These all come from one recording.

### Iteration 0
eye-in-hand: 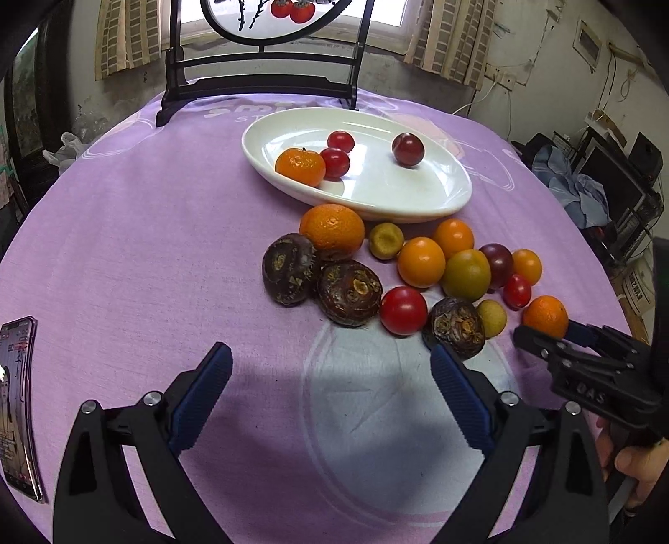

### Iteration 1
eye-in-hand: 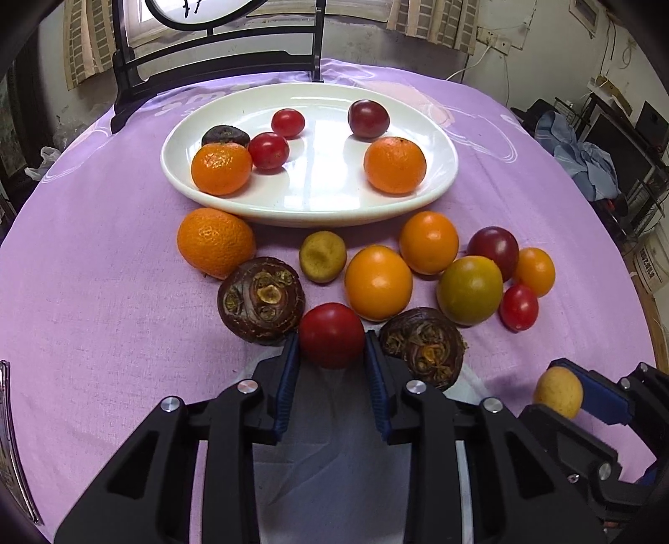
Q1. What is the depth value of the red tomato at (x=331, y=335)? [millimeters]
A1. about 102 millimetres

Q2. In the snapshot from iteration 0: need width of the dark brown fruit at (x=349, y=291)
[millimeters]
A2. about 39 millimetres

